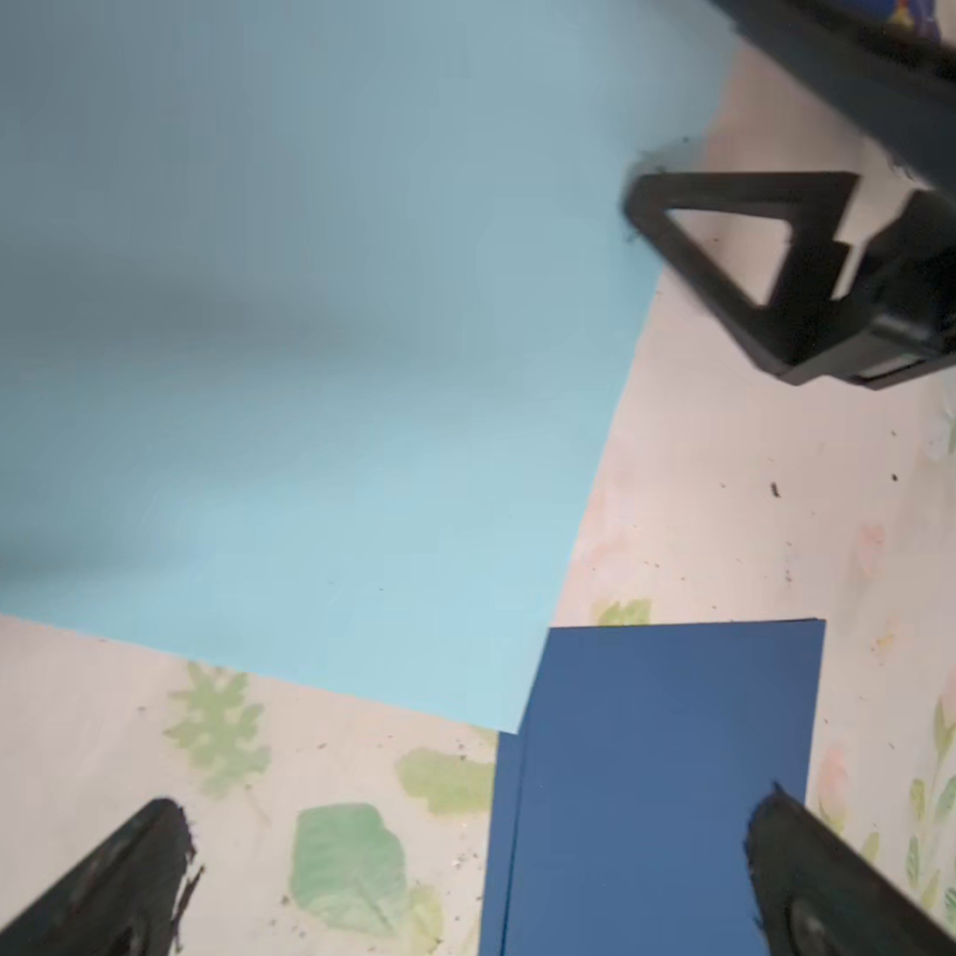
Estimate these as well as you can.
Laterally, the navy sheet at pixel x=654, y=813 lies away from the gripper tips by 8 centimeters to the right.
